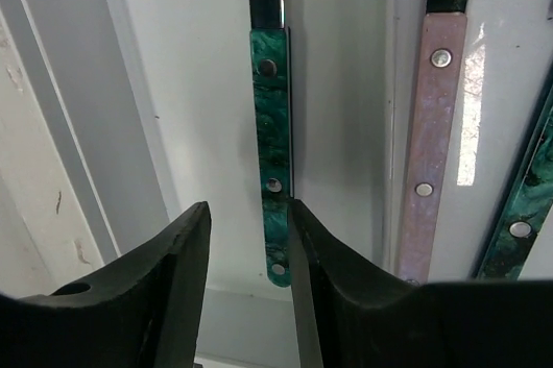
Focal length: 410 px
The span of the teal handle at <271, 67> from edge to edge is 12 millimetres.
Seen from the camera, the teal handle at <271, 67> lies at a depth of 135 millimetres.
